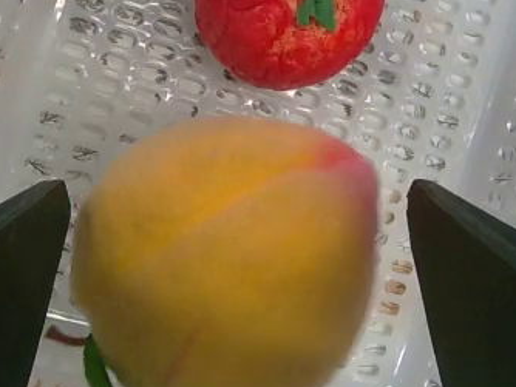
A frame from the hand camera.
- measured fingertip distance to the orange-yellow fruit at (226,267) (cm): 2
